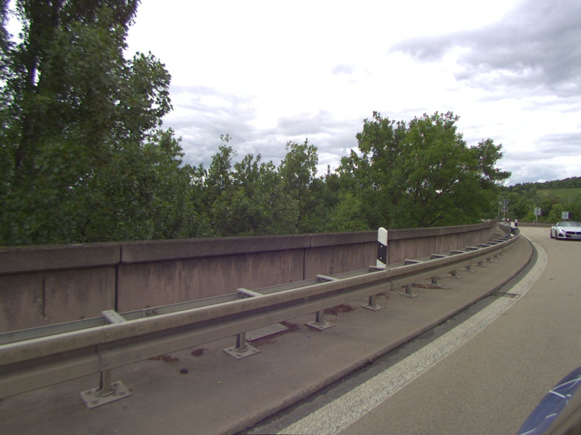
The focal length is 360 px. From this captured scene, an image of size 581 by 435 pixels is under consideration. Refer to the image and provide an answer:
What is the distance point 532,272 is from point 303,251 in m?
7.77

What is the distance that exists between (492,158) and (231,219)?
19.6 m

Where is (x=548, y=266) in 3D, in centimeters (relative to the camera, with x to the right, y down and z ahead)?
(773, 143, 1126)

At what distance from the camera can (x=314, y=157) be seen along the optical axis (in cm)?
2327

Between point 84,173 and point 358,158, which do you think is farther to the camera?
point 358,158

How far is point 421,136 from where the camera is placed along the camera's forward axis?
69.7 ft

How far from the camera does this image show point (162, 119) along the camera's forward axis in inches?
178

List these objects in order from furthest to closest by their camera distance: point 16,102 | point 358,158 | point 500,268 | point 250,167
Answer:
point 358,158, point 250,167, point 500,268, point 16,102

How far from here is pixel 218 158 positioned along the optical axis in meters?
17.6

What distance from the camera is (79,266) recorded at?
3.32 meters

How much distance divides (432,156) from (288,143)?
316 inches

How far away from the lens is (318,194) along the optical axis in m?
23.4

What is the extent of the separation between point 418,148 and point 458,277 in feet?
48.0

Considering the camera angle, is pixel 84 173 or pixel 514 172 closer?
pixel 84 173

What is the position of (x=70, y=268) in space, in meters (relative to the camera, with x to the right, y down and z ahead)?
(-2.06, 0.46, 3.28)

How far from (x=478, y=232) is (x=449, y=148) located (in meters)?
6.34

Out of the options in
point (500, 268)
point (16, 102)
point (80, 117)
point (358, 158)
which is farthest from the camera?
point (358, 158)

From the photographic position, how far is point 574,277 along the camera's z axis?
9.56 m

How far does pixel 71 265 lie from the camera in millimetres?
3250

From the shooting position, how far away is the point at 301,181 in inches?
903

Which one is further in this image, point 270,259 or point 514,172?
point 514,172

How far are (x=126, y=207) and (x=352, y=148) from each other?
70.5ft

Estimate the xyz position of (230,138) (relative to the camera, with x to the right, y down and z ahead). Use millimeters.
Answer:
(-2984, -3795, 17833)
